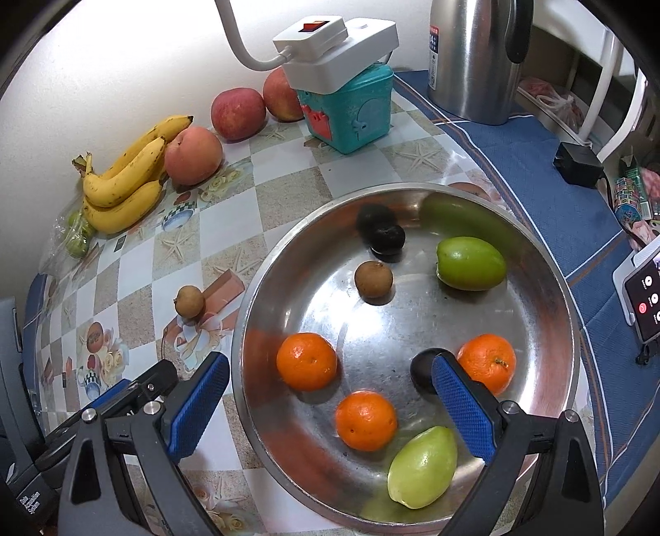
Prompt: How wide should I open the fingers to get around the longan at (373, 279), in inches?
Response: 1.0 inches

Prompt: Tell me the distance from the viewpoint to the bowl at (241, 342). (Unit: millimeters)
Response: 146 millimeters

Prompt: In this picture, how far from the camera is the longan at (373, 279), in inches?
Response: 6.2 inches

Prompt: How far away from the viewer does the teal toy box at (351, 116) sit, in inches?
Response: 7.3 inches

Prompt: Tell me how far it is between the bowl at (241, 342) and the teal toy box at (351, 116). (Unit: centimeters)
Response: 20.1 centimeters

